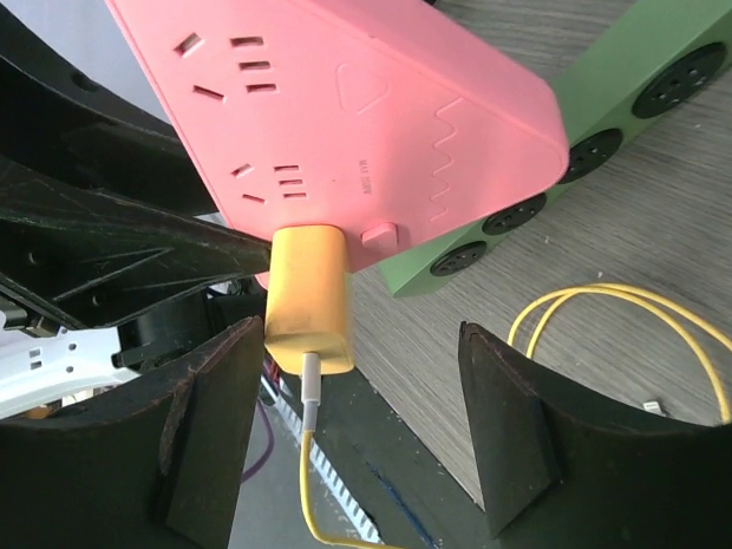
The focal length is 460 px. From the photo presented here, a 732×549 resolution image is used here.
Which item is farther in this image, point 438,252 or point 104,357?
point 104,357

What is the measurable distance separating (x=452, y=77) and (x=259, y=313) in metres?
0.379

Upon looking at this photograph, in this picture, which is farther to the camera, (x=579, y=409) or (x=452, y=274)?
(x=452, y=274)

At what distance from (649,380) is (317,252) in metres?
0.174

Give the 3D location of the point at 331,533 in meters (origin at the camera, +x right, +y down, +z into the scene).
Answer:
(-0.033, 0.243, 0.431)

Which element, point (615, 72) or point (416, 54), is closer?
point (416, 54)

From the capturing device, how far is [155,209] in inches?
6.24

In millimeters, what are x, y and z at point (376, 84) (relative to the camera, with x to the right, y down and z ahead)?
(3, -48, 116)

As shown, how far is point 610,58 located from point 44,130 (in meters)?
0.219

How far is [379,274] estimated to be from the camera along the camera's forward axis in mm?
366

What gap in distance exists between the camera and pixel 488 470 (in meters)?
0.111

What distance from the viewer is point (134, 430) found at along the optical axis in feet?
0.220

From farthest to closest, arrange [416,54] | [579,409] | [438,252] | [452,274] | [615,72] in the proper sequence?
1. [452,274]
2. [438,252]
3. [615,72]
4. [416,54]
5. [579,409]

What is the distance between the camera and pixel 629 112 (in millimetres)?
194

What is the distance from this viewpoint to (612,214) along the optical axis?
0.229 meters

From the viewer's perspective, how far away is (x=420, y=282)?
293 millimetres

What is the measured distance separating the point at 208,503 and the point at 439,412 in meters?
0.246

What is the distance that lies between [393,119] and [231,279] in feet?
0.303

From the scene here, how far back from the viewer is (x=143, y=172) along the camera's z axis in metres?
0.186

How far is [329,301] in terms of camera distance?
15.1 centimetres

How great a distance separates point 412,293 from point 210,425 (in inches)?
8.62

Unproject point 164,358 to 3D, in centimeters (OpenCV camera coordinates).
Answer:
(-16.7, 7.0, 38.3)

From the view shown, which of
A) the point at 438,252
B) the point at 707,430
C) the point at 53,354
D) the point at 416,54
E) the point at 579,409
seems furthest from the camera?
the point at 53,354
